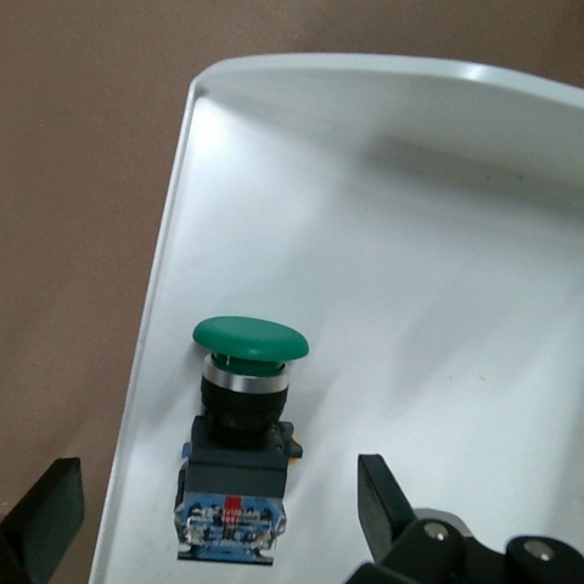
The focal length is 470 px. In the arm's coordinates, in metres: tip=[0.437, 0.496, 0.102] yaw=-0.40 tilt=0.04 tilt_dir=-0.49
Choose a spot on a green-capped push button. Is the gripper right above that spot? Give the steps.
Green-capped push button: pixel (246, 346)
Going straight down, the gripper lands at: (221, 432)
Offset right in the picture ≈ 0.011 m
Offset up in the picture ≈ 0.036 m
Picture right, in the arm's axes = (cos(yaw), sin(yaw)) = (cos(-0.40), sin(-0.40)) = (0.921, -0.389)
Picture up, in the arm's axes = (-sin(yaw), cos(yaw)) = (0.389, 0.921)
Move = offset right × picture right + offset up × picture up = 0.011 × (0.921, -0.389) + 0.036 × (0.389, 0.921) = (0.024, 0.029) m
New position = tip + move = (0.437, 0.496) + (0.024, 0.029) = (0.461, 0.525) m
Distance to move = √(0.024² + 0.029²) = 0.038 m
Lined up (within 0.02 m)? 0.038 ≥ 0.02, so no
